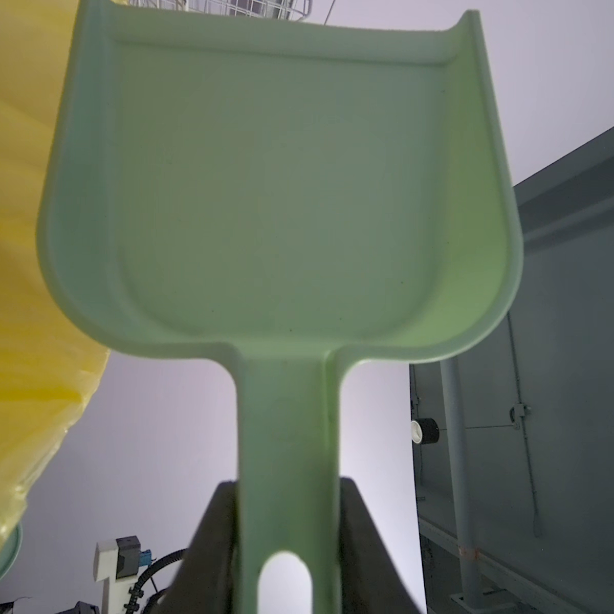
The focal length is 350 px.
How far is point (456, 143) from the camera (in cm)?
12.9
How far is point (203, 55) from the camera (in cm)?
13.0
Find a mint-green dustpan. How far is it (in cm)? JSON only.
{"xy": [279, 224], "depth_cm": 12.6}
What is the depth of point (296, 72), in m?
0.132
